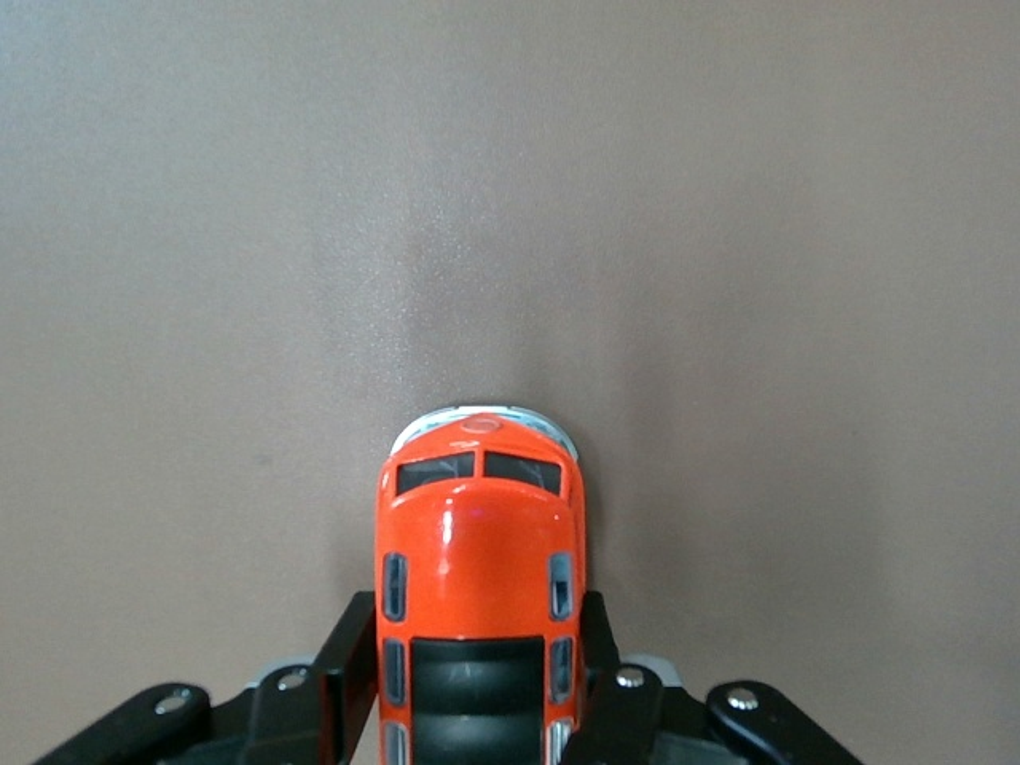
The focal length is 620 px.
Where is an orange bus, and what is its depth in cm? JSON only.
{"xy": [480, 509], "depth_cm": 13.0}
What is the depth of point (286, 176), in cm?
17.3
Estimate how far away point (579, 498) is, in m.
0.15
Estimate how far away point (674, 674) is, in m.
0.14
